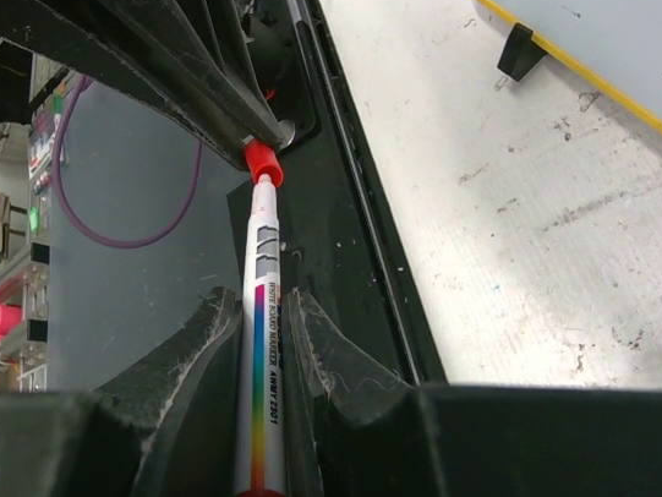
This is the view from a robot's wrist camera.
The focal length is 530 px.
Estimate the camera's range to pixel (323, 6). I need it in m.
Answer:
0.516 m
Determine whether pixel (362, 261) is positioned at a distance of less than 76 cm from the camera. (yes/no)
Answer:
yes
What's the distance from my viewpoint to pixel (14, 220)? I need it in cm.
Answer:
210.7 cm
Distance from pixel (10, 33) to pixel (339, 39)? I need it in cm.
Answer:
36.3 cm
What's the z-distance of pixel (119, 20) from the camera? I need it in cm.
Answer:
18.2 cm
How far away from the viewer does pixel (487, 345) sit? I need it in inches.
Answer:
13.7 in
